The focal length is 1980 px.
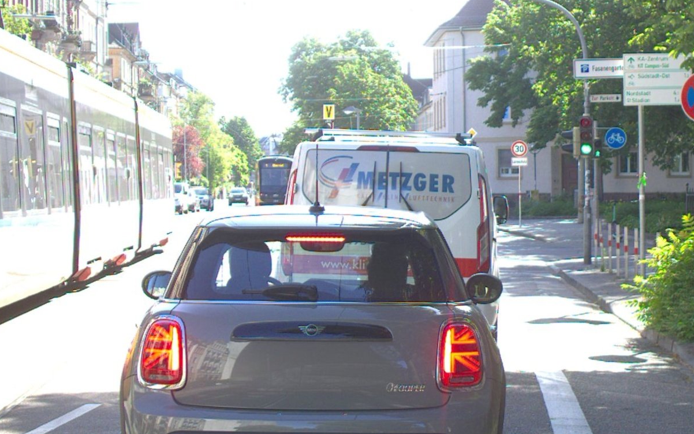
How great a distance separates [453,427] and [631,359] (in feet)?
35.5

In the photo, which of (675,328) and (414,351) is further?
(675,328)

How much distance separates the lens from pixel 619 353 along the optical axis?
64.2ft

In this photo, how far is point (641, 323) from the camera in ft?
81.8

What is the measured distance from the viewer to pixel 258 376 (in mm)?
8028

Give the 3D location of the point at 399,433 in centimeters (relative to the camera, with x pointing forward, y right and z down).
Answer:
(824, 22, 90)

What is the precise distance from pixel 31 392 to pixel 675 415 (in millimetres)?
4770

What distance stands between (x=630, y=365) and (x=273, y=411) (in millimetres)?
10323

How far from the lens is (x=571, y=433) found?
12815 mm

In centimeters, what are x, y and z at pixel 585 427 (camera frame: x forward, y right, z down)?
(1316, 159, 139)

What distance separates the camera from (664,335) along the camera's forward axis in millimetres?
22165

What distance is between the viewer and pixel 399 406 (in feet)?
27.2

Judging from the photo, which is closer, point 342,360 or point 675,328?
point 342,360

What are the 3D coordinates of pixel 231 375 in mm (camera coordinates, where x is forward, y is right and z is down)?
(8347, -488, 664)

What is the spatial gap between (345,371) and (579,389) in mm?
7593

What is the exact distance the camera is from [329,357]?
837 cm

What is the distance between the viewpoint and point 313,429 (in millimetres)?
8209

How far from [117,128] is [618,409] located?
18099 millimetres

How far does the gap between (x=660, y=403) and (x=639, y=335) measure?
804 centimetres

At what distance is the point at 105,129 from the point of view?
30.1m
